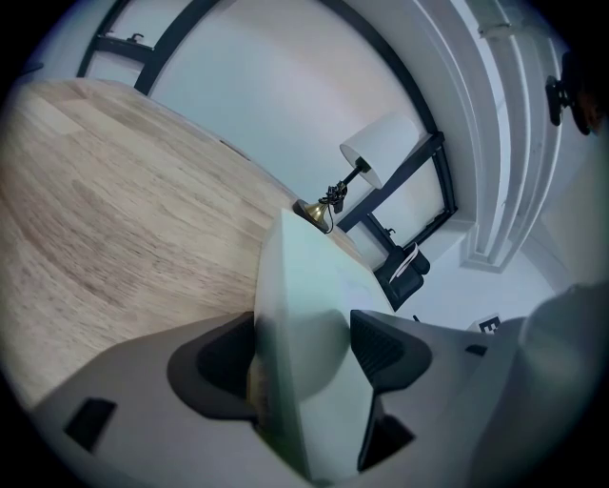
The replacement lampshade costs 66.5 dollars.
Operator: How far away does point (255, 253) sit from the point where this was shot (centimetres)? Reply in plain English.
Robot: Looking through the camera, point (255, 253) is about 17.1 centimetres away.
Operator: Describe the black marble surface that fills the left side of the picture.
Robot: The surface on the left is not black marble but light brown with a wood grain.
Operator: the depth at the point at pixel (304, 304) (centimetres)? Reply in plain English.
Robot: The z-distance from the camera to the point at pixel (304, 304) is 8.4 centimetres.
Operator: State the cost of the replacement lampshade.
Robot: 66.5 dollars
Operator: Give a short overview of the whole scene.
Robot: A gripper with black fingertips is at the bottom of a round, wide-angle view, around a pale, flat-sided object. Beyond it are a light wood-grain surface and a lamp with a white shade. Dark-framed panes and pale walls with white moulding are in the background.
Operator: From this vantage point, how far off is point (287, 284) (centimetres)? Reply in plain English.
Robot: From the lens, point (287, 284) is about 8.6 centimetres away.
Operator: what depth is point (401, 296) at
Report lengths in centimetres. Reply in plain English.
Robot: Relative to the camera, point (401, 296) sits at a depth of 113.5 centimetres.
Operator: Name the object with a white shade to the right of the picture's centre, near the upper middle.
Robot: A table lamp
